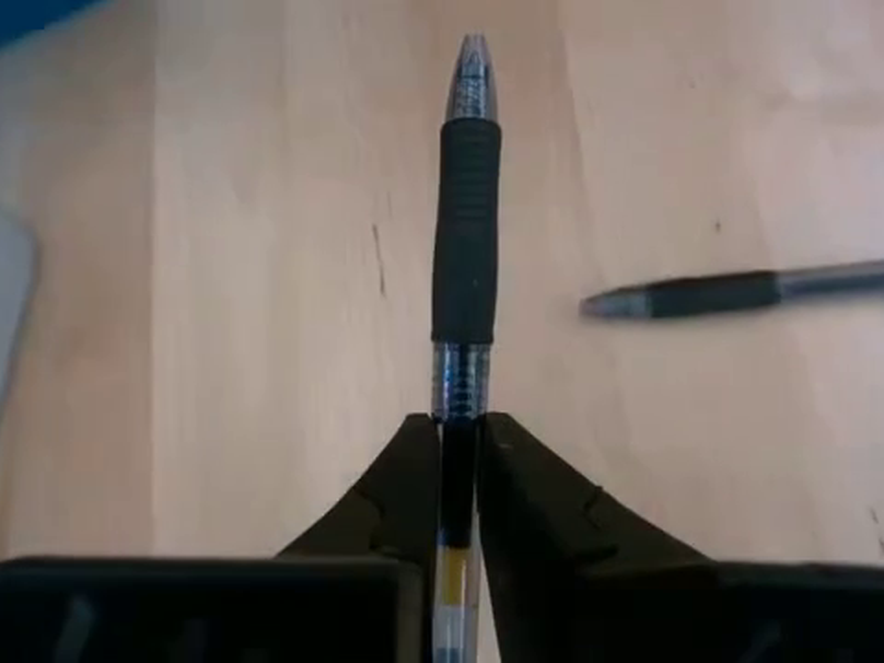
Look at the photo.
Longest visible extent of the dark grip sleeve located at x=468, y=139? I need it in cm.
4 centimeters, roughly.
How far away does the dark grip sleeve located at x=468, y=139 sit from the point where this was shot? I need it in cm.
About 10 centimeters.
